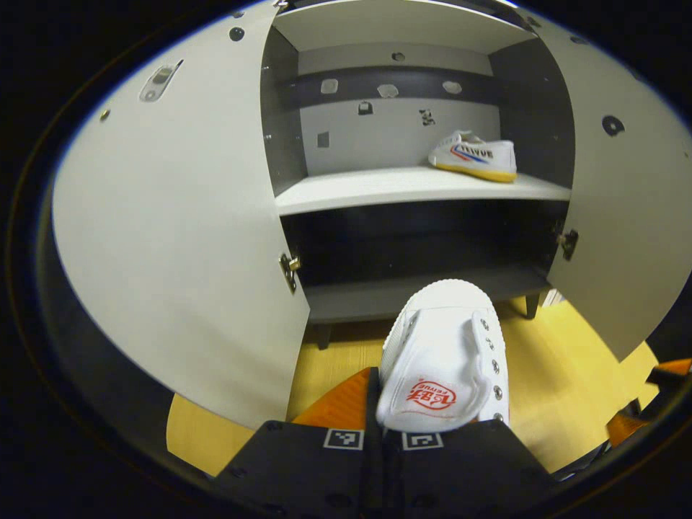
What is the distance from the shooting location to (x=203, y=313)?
0.486ft

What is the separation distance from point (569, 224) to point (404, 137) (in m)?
0.405

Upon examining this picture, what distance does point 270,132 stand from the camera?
28.1cm

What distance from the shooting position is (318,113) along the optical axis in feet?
1.418

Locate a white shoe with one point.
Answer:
(440, 360)

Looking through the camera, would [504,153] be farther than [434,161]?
No

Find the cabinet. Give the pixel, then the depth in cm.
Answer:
(396, 194), 27.9 cm

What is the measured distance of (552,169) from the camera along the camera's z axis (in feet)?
0.844

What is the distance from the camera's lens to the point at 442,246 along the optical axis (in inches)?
18.93

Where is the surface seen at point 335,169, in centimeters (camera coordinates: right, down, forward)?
(-3.1, -24.3, 51.0)

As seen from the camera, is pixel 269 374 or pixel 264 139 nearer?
pixel 269 374

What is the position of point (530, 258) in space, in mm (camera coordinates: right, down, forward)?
(389, -3, 377)

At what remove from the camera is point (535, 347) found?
1.020 feet

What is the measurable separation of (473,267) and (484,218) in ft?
0.699

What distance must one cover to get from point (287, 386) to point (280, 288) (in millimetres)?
143

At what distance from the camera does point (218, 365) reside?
0.147m

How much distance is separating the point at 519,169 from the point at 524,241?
0.190 meters

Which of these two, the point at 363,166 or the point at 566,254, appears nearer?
the point at 566,254

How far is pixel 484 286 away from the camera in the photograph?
344 millimetres
